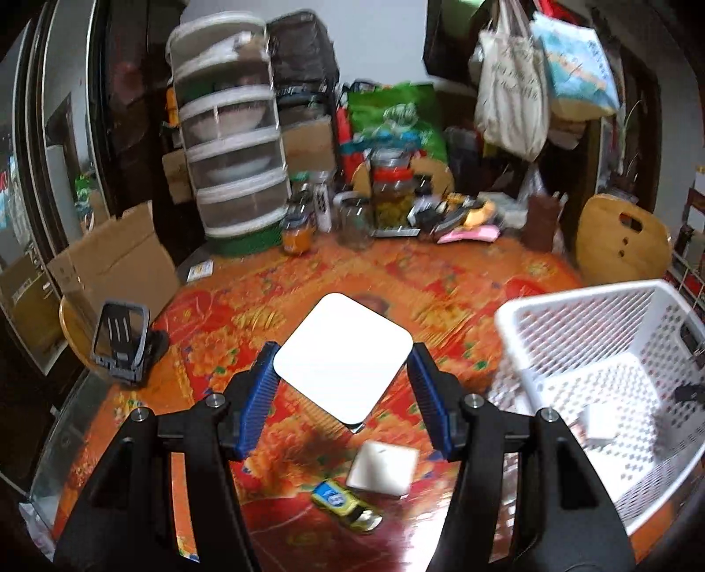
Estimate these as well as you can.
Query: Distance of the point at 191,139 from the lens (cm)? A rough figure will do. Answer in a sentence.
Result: The estimated depth of the point at 191,139 from the camera is 49 cm.
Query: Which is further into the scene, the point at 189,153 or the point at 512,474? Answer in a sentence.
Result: Measured from the camera, the farther of the point at 189,153 and the point at 512,474 is the point at 189,153.
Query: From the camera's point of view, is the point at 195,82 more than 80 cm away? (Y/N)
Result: N
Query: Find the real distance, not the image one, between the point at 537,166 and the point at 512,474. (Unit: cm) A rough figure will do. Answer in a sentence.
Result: The distance from the point at 537,166 to the point at 512,474 is 91 cm.
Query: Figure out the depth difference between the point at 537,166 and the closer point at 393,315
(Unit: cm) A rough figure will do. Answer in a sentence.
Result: Depth-wise, the point at 537,166 exceeds the point at 393,315 by 29 cm.
